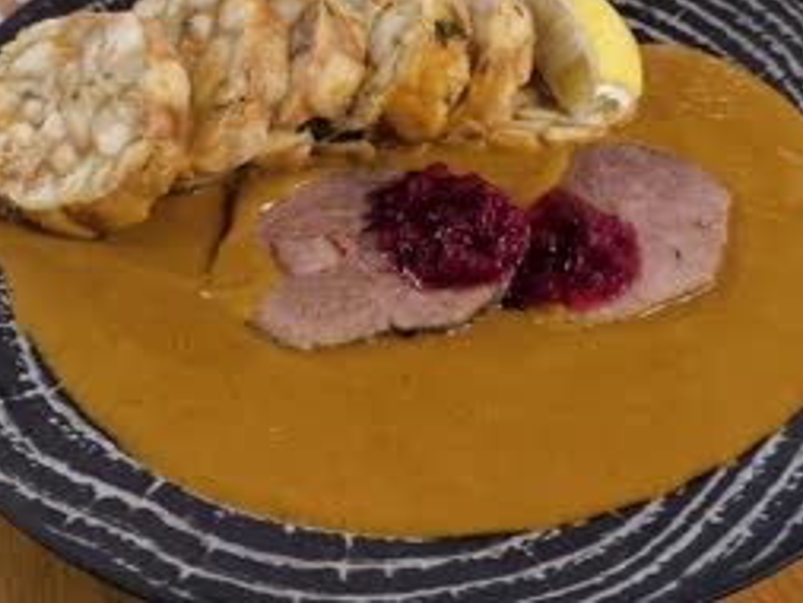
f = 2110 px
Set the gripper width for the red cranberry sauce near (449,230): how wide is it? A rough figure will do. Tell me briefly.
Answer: The red cranberry sauce near (449,230): about 46mm.
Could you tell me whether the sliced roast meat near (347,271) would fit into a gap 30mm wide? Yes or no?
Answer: No.
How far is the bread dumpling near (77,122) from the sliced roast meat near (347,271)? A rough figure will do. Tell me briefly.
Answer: ~88mm
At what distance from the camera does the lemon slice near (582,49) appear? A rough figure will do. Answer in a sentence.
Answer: It's roughly 653mm from the lens.
